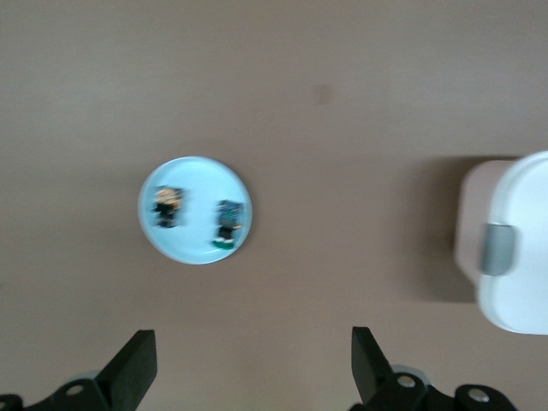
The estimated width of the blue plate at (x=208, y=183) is 19 cm.
